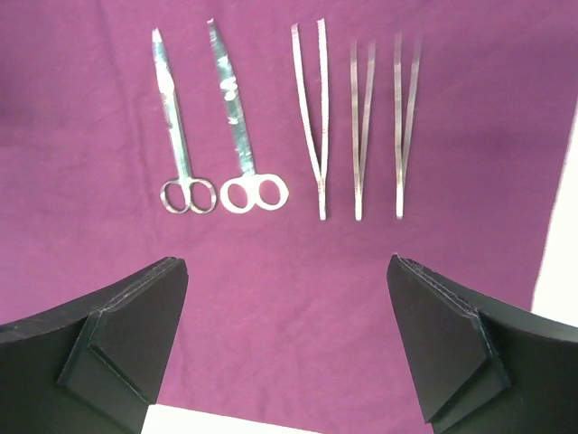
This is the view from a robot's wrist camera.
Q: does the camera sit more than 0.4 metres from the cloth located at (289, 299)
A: no
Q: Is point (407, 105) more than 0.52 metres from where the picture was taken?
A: no
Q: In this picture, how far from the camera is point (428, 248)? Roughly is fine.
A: 0.26 metres
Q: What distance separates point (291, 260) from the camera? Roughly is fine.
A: 0.29 metres
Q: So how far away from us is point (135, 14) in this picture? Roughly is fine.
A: 0.25 metres
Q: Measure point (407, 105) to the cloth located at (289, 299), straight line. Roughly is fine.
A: 0.18 metres
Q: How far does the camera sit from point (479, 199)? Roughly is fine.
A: 0.24 metres
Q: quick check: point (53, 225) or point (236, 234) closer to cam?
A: point (236, 234)
